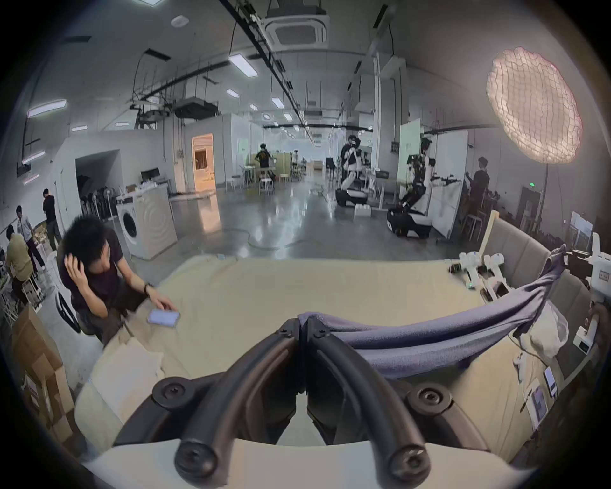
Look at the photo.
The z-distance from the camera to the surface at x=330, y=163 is 5.76 metres.
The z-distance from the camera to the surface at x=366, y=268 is 0.90 metres.
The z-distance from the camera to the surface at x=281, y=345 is 0.08 metres.
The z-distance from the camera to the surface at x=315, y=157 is 6.13 metres.
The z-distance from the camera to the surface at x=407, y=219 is 2.31 metres.
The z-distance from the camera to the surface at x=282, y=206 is 3.78 metres.
